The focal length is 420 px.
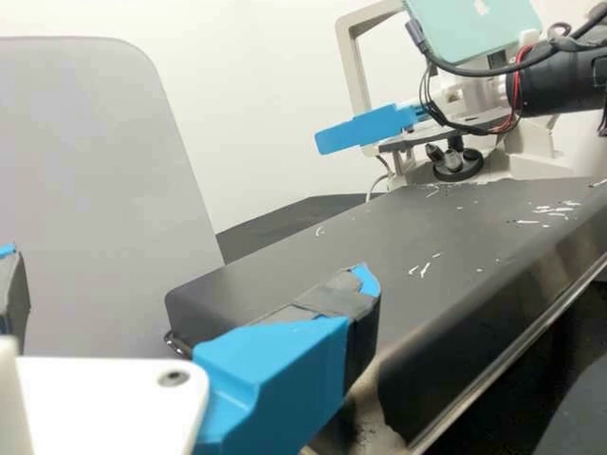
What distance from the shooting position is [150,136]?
468 mm

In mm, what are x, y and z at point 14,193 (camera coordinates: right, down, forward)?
(-253, -31, 381)

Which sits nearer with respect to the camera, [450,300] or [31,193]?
[450,300]

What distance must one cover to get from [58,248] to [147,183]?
10.9cm

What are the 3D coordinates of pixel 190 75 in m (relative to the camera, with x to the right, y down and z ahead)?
(-0.349, -0.484, 1.349)

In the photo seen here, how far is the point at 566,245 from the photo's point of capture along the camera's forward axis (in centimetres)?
27.9

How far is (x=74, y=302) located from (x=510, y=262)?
37.5 cm

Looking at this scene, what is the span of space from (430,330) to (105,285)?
33.9 cm

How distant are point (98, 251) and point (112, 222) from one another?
0.032 meters

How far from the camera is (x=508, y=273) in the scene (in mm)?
247

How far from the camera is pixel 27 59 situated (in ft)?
1.291

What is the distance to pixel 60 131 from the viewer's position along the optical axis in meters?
0.408

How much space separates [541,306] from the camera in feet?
0.834

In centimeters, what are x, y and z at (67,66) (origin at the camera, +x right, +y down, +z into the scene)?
(-22.6, -15.7, 41.7)

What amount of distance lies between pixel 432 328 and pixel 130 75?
41.3cm

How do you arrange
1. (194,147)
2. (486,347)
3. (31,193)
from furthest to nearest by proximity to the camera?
(194,147), (31,193), (486,347)

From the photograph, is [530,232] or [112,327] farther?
[112,327]

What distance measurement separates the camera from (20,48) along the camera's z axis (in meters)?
0.390

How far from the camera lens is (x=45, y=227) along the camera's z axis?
395 millimetres

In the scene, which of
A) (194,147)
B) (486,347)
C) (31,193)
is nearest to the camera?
(486,347)

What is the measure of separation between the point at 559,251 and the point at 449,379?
5.21 inches

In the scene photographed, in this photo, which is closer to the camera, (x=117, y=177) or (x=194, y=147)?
(x=117, y=177)

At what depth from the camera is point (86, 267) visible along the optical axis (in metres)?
0.416
